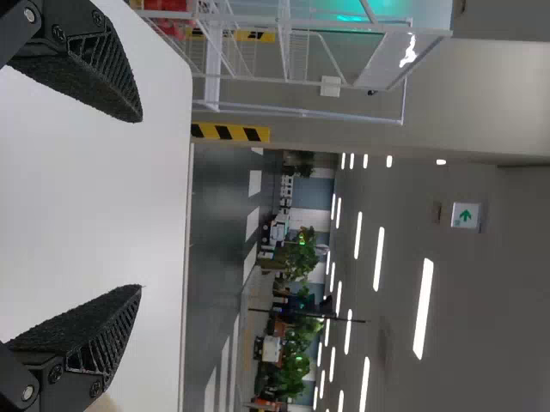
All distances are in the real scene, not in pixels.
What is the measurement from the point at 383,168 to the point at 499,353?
14.637 feet

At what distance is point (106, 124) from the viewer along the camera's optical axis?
378 mm

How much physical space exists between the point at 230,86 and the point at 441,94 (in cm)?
132.4

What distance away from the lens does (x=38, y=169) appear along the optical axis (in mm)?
283

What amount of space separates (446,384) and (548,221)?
2111 mm

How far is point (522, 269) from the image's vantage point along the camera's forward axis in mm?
2472

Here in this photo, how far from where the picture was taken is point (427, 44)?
3.717 feet

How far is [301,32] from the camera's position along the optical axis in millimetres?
2033

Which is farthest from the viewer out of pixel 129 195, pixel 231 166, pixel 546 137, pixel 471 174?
pixel 231 166

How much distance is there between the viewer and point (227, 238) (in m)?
5.062

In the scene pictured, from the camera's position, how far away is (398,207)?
5619mm

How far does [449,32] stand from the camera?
103.0 centimetres

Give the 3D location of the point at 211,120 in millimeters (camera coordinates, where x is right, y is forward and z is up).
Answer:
(-408, 2205, 538)

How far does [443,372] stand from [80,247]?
4156 mm

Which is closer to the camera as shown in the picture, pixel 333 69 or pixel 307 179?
pixel 333 69

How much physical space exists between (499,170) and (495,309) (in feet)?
3.826

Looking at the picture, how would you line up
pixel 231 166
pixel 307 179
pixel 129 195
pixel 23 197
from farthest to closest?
pixel 307 179, pixel 231 166, pixel 129 195, pixel 23 197

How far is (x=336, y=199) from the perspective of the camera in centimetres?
1036.1

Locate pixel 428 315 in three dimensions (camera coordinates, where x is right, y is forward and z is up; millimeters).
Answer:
(1849, 4026, -1358)

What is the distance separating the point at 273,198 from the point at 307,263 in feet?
7.648

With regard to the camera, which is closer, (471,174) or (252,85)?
(252,85)

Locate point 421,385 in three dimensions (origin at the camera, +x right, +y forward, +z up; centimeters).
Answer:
(178.1, 404.6, -222.3)

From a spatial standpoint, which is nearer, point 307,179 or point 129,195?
point 129,195
